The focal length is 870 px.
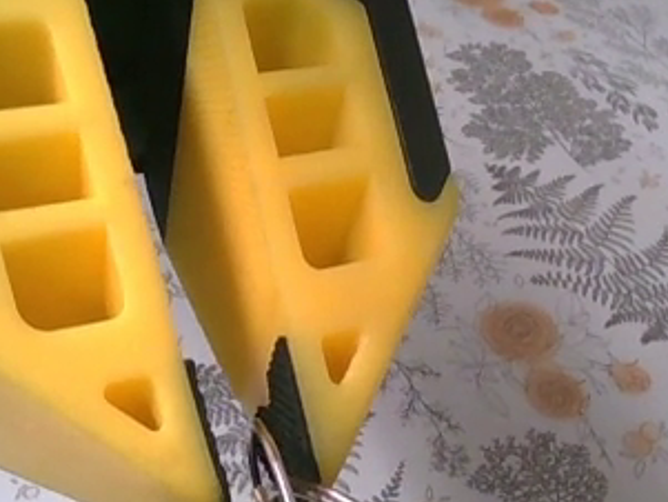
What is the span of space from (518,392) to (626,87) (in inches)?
11.69

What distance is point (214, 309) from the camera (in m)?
0.121

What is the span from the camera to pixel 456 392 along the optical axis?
0.405m

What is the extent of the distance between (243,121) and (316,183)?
0.011 m

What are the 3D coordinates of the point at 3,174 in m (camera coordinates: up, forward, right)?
(0.008, 0.092, -0.035)

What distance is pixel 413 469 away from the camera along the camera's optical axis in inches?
14.62

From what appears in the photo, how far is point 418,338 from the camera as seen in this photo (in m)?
0.429

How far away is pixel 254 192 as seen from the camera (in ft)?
0.326

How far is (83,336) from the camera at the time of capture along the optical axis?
0.086 metres

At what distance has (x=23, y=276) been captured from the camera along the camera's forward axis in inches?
3.55

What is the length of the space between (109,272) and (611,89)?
57.1 centimetres

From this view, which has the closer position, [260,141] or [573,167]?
[260,141]

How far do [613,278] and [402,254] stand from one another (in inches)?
15.44

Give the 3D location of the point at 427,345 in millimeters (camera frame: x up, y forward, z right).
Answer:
(-47, 426, 45)

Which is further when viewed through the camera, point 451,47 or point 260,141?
point 451,47

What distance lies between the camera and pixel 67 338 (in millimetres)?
86

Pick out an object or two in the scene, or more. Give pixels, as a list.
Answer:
- keyring [285, 492]
